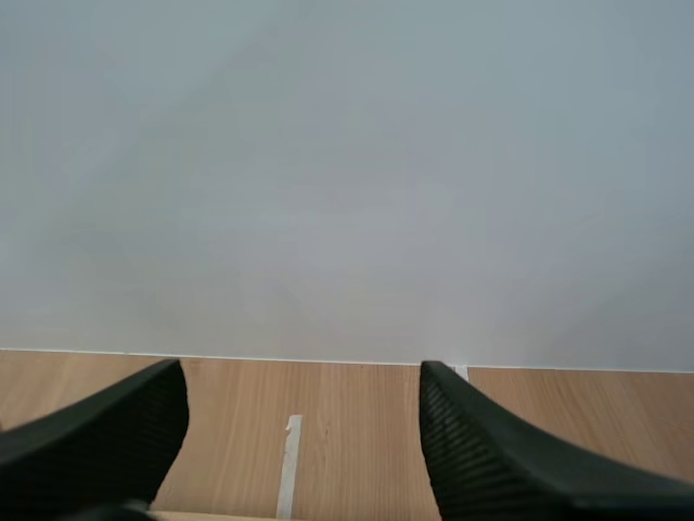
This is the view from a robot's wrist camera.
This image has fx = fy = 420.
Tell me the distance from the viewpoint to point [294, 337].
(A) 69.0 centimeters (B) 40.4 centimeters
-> B
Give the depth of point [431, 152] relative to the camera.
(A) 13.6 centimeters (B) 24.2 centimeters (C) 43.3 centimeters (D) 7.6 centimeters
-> B
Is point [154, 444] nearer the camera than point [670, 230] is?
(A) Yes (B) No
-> A
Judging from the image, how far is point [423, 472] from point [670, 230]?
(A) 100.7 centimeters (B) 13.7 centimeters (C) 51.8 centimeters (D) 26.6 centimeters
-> D
